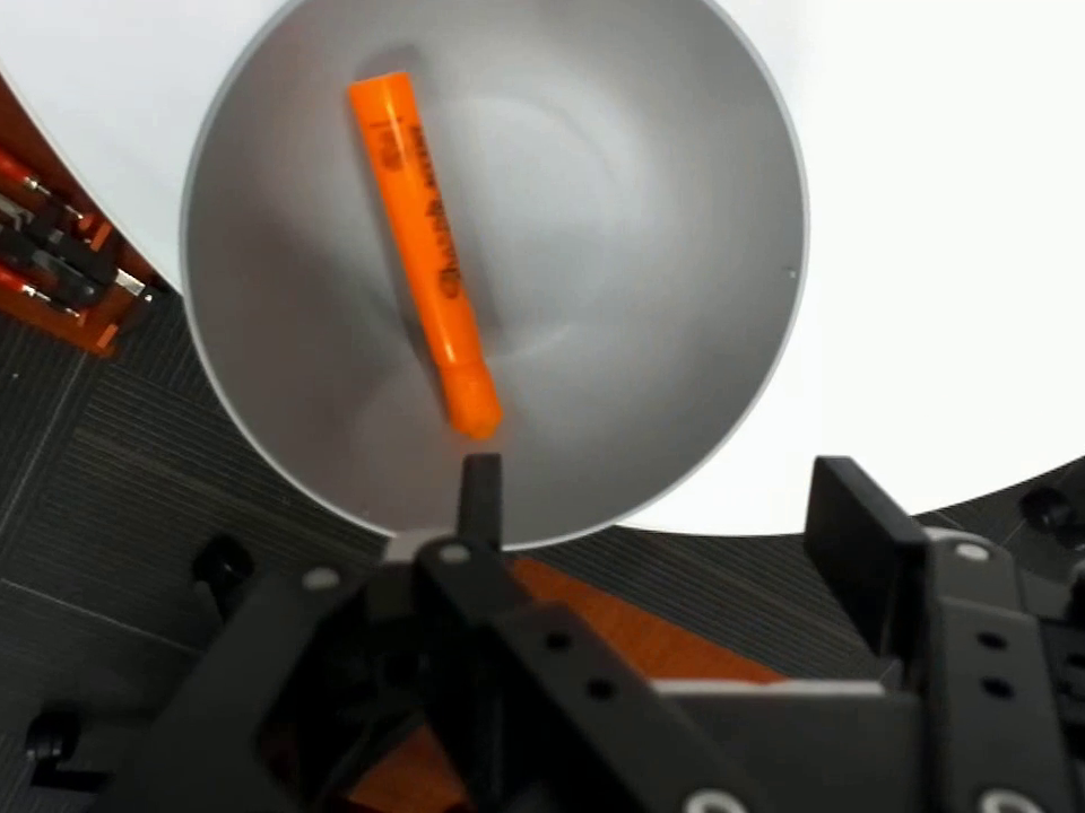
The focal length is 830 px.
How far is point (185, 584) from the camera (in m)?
1.167
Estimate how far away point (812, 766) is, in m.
0.085
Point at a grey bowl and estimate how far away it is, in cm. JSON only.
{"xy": [614, 150], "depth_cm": 27.3}
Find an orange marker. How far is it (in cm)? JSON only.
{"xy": [383, 97], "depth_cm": 23.6}
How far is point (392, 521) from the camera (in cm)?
24.4
